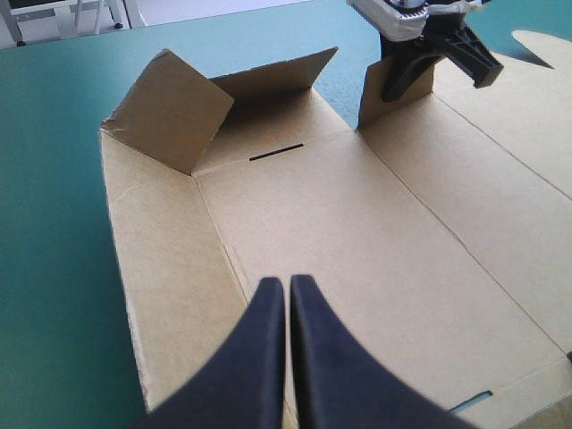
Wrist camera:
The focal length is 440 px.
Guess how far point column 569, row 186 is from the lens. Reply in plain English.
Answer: About 40.8 cm.
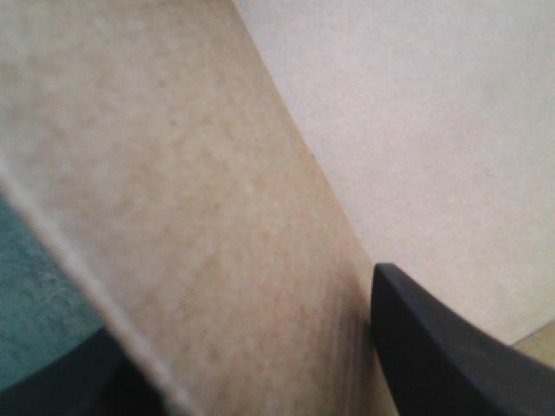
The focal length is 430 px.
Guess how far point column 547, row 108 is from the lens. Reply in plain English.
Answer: About 16.9 cm.
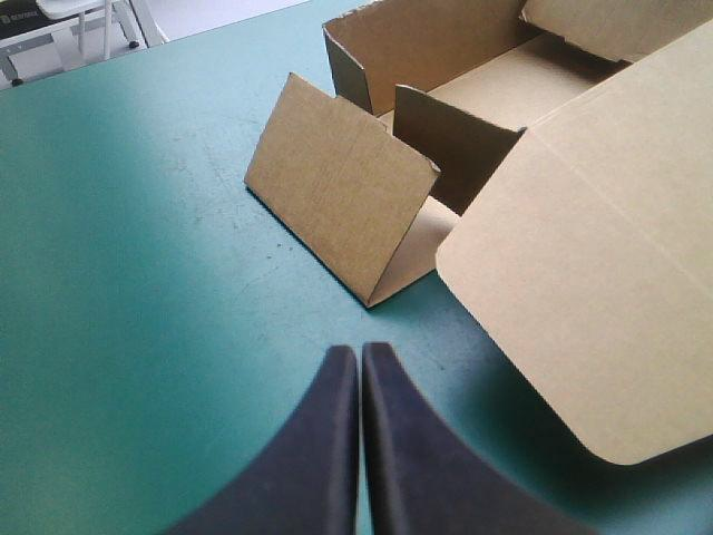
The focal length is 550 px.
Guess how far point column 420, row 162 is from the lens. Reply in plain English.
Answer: About 33.2 cm.
